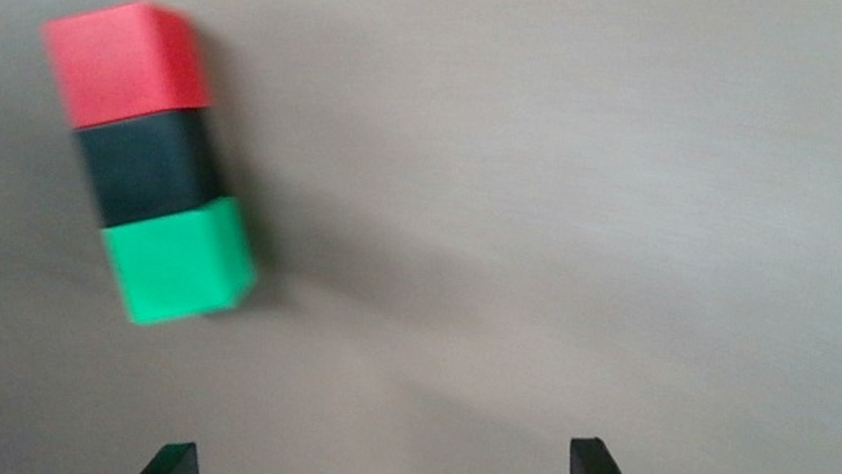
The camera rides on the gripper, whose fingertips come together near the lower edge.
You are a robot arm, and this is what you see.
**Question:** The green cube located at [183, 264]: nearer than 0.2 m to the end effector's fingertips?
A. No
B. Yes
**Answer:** B

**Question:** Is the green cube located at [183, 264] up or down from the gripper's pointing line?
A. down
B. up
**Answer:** B

